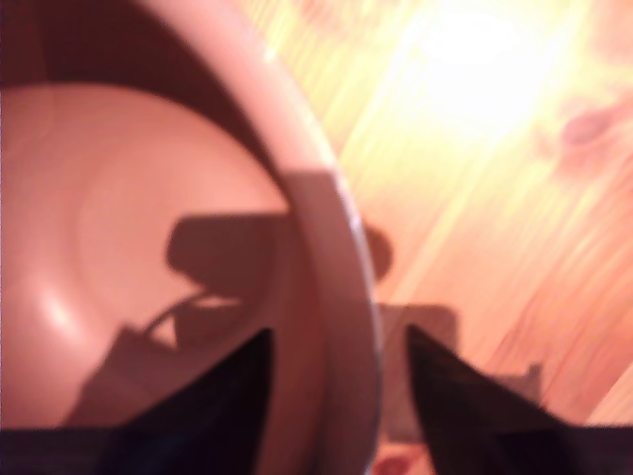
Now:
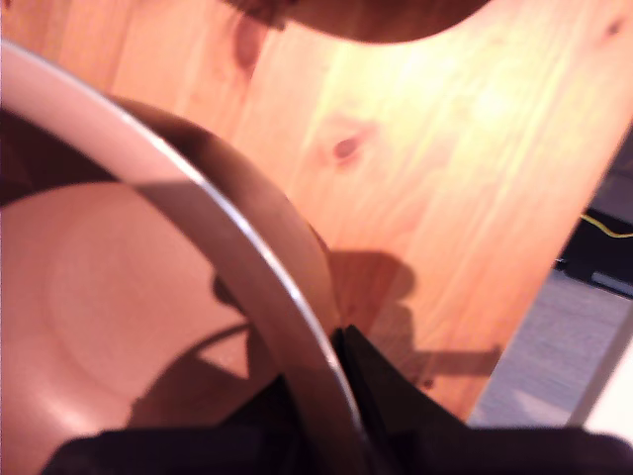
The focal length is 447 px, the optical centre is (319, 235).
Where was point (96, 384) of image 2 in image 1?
out of view
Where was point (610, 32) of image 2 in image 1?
out of view
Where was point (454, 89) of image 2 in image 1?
out of view
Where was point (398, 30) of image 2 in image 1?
out of view
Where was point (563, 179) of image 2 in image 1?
out of view
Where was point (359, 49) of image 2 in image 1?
out of view
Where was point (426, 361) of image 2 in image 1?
out of view
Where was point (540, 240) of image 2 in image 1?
out of view
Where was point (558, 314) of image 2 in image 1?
hidden
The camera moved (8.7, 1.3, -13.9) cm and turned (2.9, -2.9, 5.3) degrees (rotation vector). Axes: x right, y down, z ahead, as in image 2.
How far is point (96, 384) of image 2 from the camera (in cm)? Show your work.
Same point in image 1: out of view, so can't triangulate
Depth by eye ≈ 18.0 cm
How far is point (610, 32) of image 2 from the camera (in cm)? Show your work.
Same point in image 1: out of view, so can't triangulate
Depth by eye ≈ 27.0 cm
